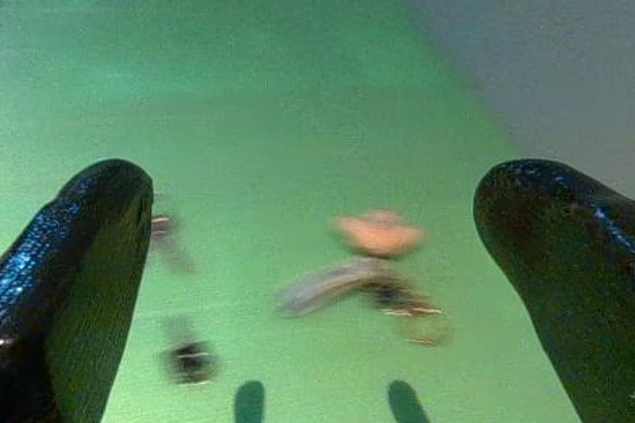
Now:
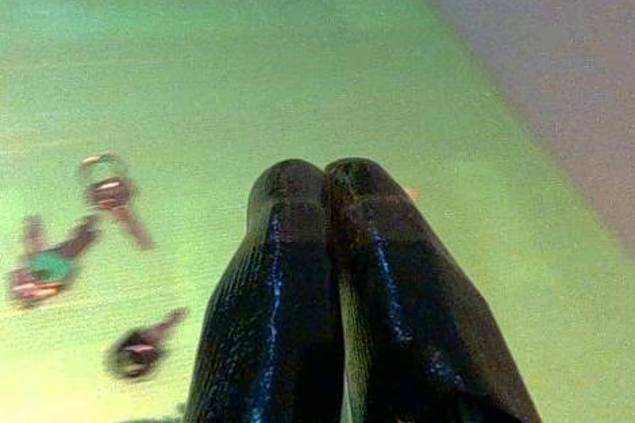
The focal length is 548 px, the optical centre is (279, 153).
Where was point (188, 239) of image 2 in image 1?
[225, 265]
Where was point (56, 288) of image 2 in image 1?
hidden
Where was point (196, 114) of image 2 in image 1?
[234, 160]
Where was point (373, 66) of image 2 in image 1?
[393, 119]
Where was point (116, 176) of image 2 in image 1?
[167, 212]
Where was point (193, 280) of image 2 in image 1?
[228, 299]
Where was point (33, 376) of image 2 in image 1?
hidden
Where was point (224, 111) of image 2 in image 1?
[259, 158]
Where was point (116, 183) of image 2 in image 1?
[166, 217]
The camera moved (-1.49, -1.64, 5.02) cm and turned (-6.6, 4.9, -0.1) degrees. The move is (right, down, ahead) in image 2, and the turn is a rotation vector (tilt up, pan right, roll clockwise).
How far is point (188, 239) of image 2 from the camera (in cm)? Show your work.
Same point in image 1: (225, 265)
Lens distortion: small
With the camera's turn undone = (225, 265) rotated by (6.6, -4.9, 0.1) degrees = (178, 201)
Shift in y = 201 - 239 = -38 px
Pixels from centre = 201 - 153 = 48 px
Depth = (focal length * move down - pixels from centre * move ahead) / shift = (548 * (-1.64) - 48 * 5.02) / (-38) = (-898.72 - 240.96) / (-38) = -1139.68 / (-38) = 30.0 cm
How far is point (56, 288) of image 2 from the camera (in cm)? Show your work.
Same point in image 1: hidden, so can't triangulate
Estimated depth ~ 27.6 cm
